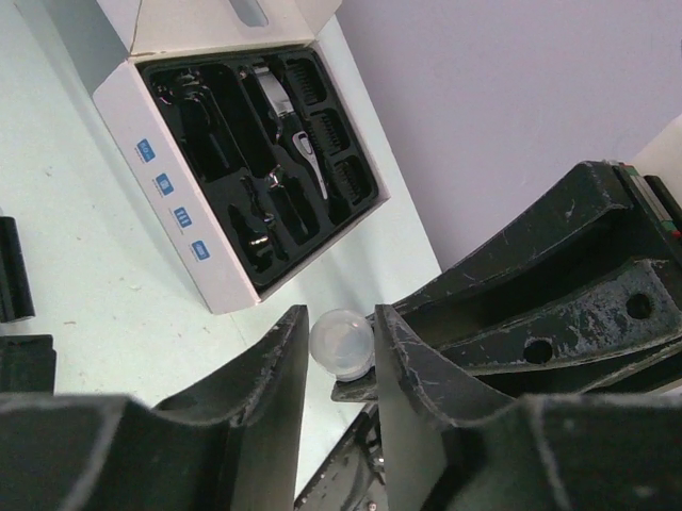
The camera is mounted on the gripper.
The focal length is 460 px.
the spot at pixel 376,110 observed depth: 78.2 centimeters.
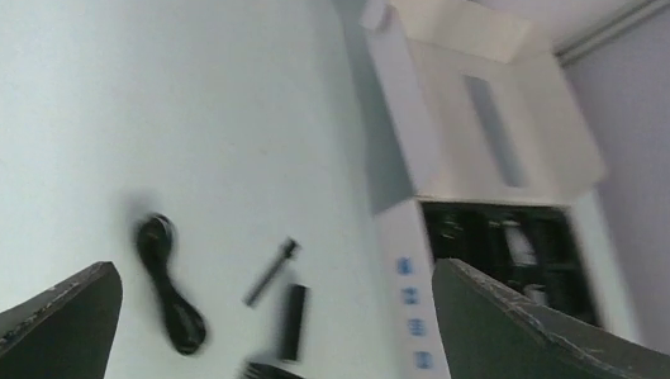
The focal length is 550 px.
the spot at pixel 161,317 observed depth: 40.2 centimeters.
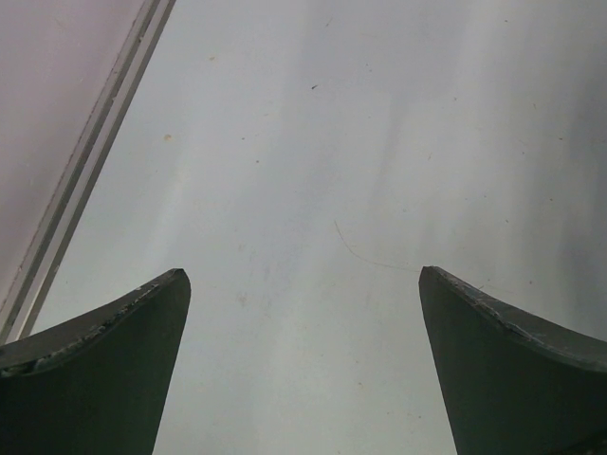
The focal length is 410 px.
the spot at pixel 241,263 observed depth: 36.4 centimeters.
